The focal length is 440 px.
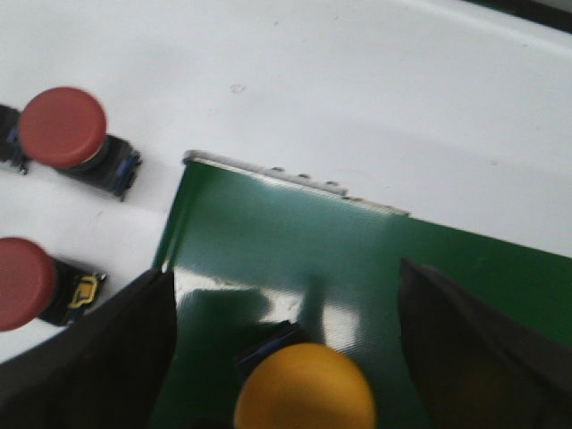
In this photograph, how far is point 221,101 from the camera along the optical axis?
0.290 metres

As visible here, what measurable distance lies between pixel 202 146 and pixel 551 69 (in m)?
0.257

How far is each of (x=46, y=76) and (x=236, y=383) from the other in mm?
224

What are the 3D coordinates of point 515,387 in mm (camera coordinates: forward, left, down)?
(72, -37, 32)

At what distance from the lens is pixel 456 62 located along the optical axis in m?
0.315

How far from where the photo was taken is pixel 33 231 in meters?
0.256

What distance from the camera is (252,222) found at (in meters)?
0.203

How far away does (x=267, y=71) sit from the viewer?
29.9 centimetres

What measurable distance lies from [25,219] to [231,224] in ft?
0.454

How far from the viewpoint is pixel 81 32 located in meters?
0.292

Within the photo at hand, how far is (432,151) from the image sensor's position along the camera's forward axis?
29.6 cm

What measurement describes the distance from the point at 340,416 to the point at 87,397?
0.074 meters

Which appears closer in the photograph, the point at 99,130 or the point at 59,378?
the point at 59,378

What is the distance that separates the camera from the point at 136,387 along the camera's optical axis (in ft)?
0.308

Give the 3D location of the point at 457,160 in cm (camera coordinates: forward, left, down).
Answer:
(29.6, -11.5, -2.3)

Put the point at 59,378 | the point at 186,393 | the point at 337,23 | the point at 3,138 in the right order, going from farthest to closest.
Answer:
the point at 337,23
the point at 3,138
the point at 186,393
the point at 59,378

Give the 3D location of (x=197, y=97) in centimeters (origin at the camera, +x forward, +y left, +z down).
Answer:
(28.9, 5.9, -6.4)

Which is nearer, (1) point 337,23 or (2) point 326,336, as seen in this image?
(2) point 326,336

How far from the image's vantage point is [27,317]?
181mm

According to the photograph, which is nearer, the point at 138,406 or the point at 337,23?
the point at 138,406

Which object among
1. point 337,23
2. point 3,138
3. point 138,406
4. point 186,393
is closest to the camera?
point 138,406

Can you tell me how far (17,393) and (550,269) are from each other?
219mm

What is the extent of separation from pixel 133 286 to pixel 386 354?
132mm
